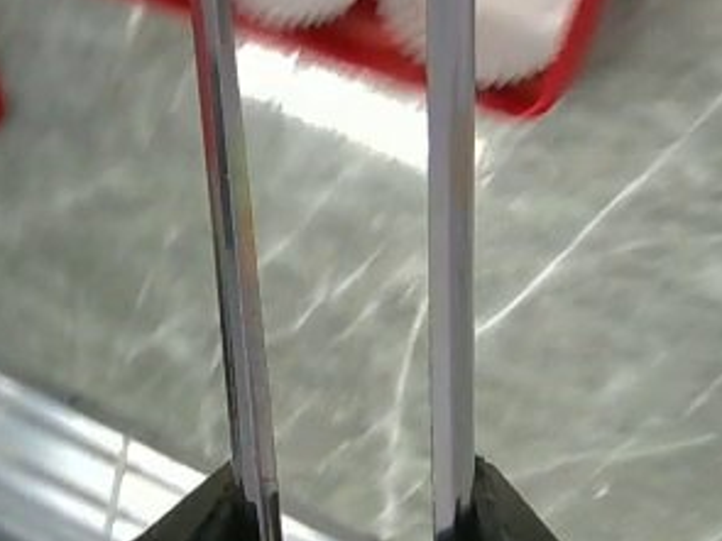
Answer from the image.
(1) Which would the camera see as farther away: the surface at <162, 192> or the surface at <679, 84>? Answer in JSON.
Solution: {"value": "surface at <162, 192>"}
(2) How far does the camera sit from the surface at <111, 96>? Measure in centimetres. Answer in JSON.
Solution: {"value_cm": 40.2}
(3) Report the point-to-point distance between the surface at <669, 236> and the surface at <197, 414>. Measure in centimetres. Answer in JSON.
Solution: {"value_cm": 22.3}
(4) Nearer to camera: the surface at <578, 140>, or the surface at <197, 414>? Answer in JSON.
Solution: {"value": "surface at <578, 140>"}
